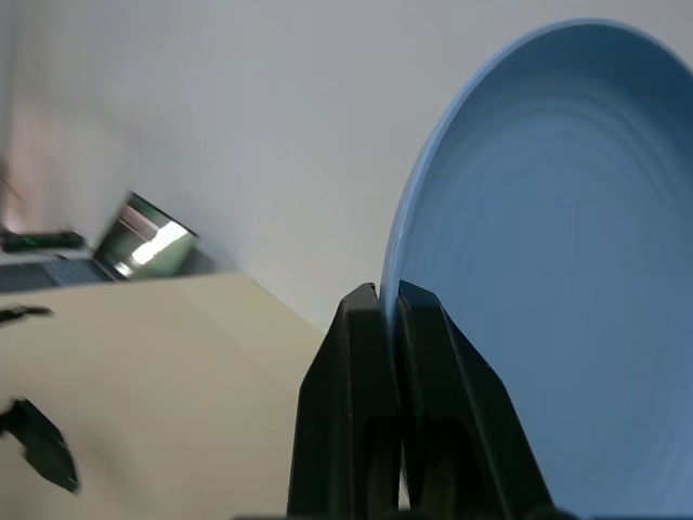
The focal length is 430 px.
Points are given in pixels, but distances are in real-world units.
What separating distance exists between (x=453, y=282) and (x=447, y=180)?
29 mm

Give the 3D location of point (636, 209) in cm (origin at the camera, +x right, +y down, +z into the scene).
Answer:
(10.7, -1.9, 15.4)

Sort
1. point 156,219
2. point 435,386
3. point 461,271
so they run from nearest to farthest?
point 435,386
point 461,271
point 156,219

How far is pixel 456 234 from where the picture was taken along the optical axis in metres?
0.12

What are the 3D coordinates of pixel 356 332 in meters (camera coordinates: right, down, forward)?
(0.003, 0.012, 0.074)

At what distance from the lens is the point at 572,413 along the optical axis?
0.14 meters

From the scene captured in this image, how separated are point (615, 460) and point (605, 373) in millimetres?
31

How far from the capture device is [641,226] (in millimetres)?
155

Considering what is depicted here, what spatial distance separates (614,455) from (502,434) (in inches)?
4.75

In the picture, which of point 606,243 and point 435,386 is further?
point 606,243

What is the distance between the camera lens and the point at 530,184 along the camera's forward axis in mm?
134

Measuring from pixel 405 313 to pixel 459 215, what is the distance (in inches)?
2.14

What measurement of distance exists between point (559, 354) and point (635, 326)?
3.9 cm

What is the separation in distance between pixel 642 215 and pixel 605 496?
0.10 meters

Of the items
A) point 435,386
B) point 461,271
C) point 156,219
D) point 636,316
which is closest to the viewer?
point 435,386

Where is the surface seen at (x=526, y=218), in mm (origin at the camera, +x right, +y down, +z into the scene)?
(58, -13, 133)

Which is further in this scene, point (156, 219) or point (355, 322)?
point (156, 219)

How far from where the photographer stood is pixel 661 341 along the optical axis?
0.16 metres

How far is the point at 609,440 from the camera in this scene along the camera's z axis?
0.15 metres

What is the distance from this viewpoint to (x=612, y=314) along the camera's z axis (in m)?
0.15

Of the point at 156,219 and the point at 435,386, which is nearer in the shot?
the point at 435,386

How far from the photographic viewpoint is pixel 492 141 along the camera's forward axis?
0.12 m

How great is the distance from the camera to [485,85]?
0.372 feet
